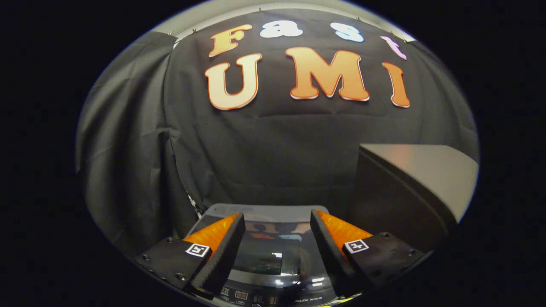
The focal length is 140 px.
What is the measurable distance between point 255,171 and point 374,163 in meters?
0.545

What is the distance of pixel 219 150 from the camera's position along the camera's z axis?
66.9 cm

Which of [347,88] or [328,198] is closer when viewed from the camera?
[347,88]

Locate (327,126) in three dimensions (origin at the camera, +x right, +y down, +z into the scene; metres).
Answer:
(0.208, -0.154, 0.535)

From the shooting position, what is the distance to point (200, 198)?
76.4 centimetres

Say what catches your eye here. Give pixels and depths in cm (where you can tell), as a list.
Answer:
- washing machine (273,256)
- black cloth wall (273,153): 61.8 cm

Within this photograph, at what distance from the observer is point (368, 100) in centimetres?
45.7

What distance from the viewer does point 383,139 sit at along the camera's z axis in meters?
0.499

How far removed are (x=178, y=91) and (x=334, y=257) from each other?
0.950 metres

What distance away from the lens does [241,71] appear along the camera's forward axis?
0.518 metres

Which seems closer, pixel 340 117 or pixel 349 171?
pixel 340 117

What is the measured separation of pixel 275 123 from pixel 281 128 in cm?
3.1

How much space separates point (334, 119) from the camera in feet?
1.700

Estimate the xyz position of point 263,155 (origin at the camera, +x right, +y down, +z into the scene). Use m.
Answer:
(-0.058, -0.017, 0.630)

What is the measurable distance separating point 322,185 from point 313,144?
23.1 cm

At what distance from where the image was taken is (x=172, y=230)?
23.74 inches

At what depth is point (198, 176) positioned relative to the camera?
2.386 feet

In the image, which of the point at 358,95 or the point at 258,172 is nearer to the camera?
the point at 358,95
